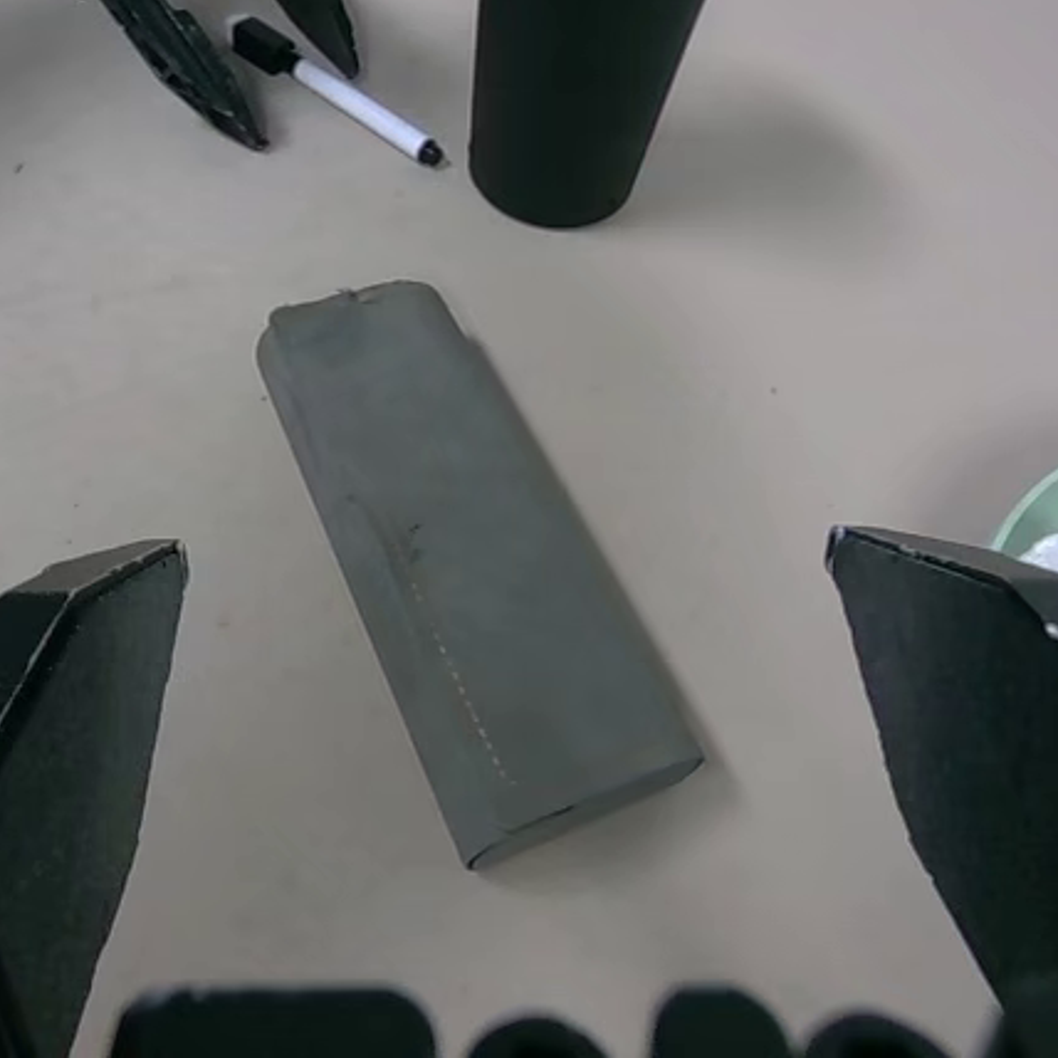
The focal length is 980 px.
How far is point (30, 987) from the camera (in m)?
0.067
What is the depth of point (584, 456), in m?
0.280
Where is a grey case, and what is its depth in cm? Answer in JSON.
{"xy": [532, 688], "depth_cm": 21.7}
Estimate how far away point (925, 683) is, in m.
0.086
